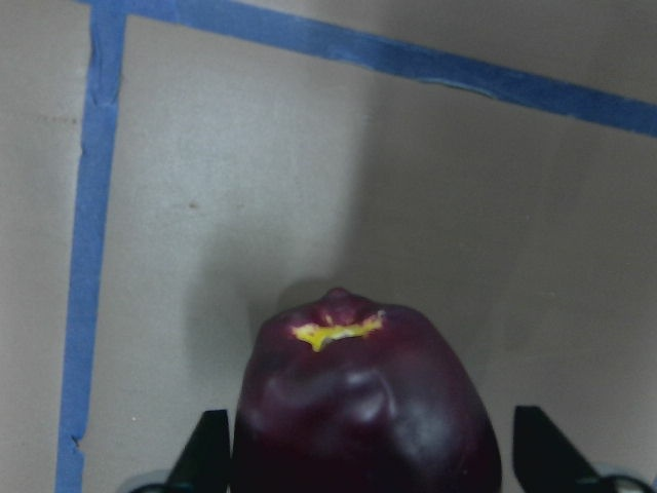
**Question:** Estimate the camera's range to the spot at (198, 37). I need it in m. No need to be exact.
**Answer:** Its depth is about 0.14 m.

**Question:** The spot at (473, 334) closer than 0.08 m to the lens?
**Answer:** No.

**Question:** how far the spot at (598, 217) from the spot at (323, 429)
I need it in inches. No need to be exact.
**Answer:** ~5 in

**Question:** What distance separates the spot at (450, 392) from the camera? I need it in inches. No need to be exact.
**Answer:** About 6 in.

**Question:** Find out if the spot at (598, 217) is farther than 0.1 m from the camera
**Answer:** Yes.

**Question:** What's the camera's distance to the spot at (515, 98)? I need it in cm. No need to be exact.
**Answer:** Close to 15 cm.

